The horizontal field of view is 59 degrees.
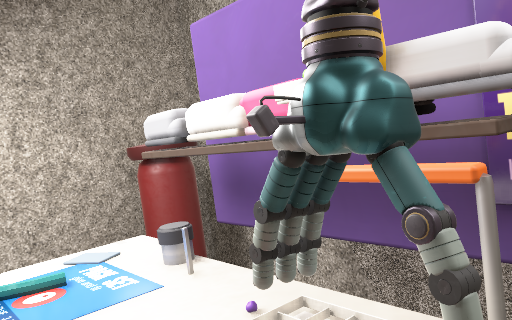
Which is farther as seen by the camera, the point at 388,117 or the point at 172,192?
the point at 172,192

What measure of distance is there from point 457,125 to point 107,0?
284.9cm

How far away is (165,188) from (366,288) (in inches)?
50.31

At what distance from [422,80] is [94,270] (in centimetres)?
126.9

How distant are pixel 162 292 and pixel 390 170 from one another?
1.02 m

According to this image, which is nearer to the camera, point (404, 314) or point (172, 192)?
point (404, 314)

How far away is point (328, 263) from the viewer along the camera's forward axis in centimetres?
263.3

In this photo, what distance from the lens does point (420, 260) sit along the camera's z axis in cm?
215.8

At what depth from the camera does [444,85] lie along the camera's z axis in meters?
0.86

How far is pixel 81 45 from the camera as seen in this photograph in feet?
9.76

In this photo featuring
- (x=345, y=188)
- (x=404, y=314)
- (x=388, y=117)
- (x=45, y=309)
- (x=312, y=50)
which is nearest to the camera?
(x=388, y=117)

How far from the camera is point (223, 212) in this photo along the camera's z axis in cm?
209.7

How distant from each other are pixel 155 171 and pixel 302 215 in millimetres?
2218

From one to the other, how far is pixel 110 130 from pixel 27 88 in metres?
0.57

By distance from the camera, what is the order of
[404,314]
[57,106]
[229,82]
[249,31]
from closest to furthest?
[404,314]
[249,31]
[229,82]
[57,106]

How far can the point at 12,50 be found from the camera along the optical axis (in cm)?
271.5

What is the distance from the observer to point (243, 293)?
118.8 cm

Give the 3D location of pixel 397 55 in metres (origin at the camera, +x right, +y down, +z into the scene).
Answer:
(0.290, -0.214, 0.918)

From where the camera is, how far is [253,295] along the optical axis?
1165mm

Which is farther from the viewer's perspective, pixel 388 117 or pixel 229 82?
pixel 229 82

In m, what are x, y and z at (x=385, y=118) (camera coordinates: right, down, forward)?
(0.117, -0.037, 0.404)

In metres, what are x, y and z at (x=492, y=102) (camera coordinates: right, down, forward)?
(0.575, -0.140, 1.091)

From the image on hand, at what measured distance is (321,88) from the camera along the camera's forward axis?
426mm
